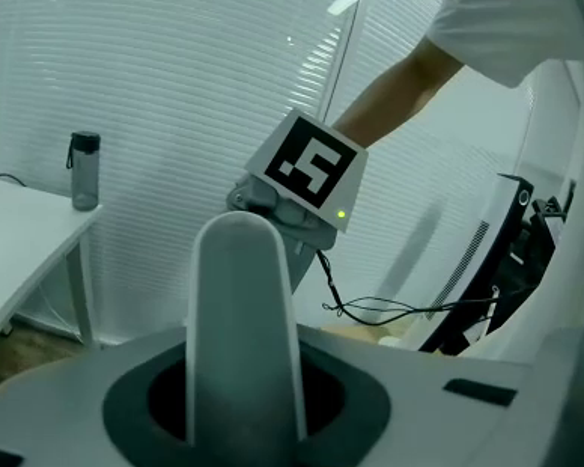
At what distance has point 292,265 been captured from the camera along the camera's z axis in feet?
0.683

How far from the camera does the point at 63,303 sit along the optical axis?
640 mm

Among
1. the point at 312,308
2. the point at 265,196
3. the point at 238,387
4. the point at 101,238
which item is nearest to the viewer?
the point at 238,387

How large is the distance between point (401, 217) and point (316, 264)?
0.377m

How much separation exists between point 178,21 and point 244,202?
58.2 cm

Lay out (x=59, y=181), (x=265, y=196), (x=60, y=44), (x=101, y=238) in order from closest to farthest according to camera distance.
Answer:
(x=265, y=196) → (x=60, y=44) → (x=59, y=181) → (x=101, y=238)

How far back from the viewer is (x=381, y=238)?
890 mm

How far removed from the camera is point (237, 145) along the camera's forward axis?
579 millimetres

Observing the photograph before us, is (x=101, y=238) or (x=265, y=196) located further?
(x=101, y=238)

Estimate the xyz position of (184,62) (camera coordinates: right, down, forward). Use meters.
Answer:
(-0.256, -0.432, 0.432)

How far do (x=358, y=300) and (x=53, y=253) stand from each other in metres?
1.070

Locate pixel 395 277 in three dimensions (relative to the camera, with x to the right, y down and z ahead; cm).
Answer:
(46.9, 20.4, 102.2)

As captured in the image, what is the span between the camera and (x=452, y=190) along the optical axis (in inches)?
35.51

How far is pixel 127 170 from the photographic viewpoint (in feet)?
1.686

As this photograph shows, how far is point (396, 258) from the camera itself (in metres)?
0.967

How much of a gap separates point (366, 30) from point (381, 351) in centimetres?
79.1

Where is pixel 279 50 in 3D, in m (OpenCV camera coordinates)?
(-0.015, -0.479, 0.489)

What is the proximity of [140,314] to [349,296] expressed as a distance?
2.851 ft

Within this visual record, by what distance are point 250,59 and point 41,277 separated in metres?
0.692

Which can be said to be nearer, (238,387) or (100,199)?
(238,387)

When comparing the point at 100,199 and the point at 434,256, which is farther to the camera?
the point at 434,256

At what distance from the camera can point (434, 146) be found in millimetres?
780

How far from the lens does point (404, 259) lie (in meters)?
0.985
